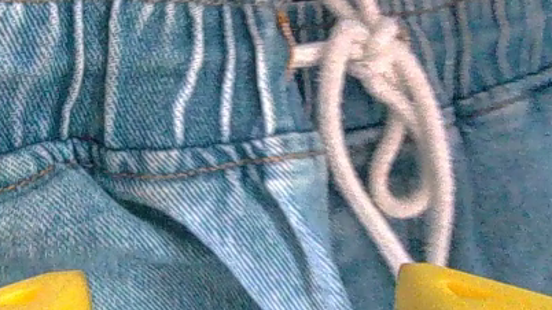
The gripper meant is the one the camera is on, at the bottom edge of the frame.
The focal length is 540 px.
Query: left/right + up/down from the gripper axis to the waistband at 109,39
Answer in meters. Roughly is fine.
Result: Left: 0.03 m and up: 0.03 m
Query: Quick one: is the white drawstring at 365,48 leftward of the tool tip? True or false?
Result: False
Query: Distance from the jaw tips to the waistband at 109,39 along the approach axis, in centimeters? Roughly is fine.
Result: Around 6 cm
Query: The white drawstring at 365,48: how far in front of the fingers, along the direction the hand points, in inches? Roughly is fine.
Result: Around 4 in
